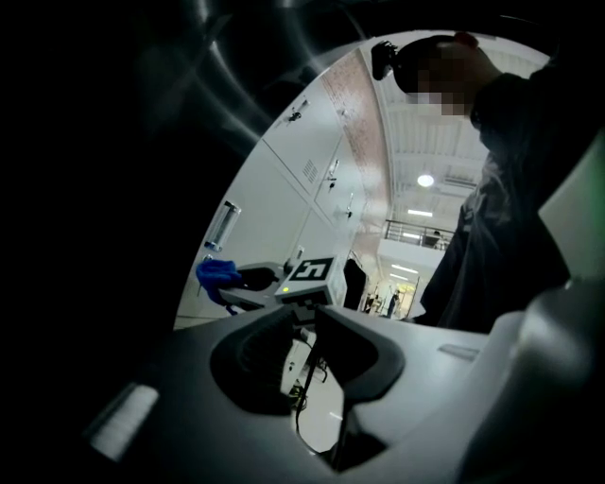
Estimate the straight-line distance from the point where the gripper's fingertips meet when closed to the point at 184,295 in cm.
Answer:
28.3

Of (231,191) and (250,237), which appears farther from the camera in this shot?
(250,237)

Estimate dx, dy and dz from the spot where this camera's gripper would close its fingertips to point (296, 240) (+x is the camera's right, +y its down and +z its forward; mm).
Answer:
(-36, -52, 374)

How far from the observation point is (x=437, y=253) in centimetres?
388.9

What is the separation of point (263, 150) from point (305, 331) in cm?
41.1

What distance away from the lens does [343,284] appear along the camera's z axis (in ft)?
0.68

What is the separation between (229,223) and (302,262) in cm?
18.7

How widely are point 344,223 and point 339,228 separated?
64 mm

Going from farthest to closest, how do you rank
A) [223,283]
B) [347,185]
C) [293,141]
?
[347,185] > [293,141] > [223,283]

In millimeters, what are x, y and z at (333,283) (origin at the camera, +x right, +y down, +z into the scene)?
(35, 52, 166)

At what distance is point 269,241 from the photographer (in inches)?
15.45

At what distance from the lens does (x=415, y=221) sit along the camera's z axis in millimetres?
4898

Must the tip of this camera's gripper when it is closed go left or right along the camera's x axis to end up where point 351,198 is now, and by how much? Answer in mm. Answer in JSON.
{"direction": "right", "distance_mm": 270}

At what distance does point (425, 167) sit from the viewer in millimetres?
3339

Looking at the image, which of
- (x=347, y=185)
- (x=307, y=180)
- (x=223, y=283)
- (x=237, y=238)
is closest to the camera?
(x=223, y=283)

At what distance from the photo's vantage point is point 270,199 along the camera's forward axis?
1.197 feet

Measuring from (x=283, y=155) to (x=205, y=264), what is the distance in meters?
0.33

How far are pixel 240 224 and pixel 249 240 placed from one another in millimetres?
47

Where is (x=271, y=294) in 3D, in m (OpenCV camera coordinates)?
(-0.048, 0.080, 0.199)

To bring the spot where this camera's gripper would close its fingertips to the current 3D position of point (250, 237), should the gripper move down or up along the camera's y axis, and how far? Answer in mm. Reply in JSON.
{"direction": "up", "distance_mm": 60}

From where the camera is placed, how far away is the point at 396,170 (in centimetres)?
394.2

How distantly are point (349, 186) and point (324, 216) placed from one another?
308 millimetres

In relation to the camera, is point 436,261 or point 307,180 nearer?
point 307,180

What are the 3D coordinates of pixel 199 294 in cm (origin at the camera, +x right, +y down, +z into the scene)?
(-22.4, 11.7, 25.5)

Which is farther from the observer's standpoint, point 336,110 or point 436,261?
point 436,261

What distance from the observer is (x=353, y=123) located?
5.124ft

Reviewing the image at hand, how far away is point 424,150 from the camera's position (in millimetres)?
2965
